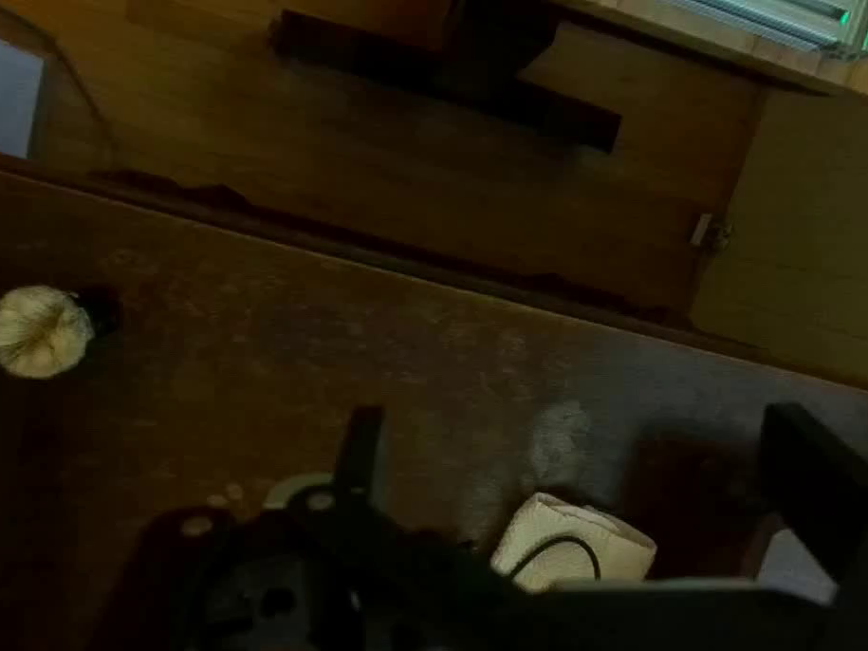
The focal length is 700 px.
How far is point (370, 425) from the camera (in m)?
0.145
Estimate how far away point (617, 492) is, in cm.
60.6
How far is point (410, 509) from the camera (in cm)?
58.3
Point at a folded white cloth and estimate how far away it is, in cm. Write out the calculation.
Location: (568, 561)
Endpoints: (503, 531), (646, 575)
Size in the image = sqrt((646 - 503)^2 + (575 - 531)^2) = 150 px
Real size: about 12.8 cm
Depth = focal length * real size / size in the image = 700 * 12.8 / 150 = 59.7 cm
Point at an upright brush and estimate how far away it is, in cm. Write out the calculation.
Location: (42, 332)
Endpoints: (55, 288), (55, 374)
Size in the image = 374 - 288 = 86 px
Real size: about 5.2 cm
Depth = focal length * real size / size in the image = 700 * 5.2 / 86 = 42.3 cm
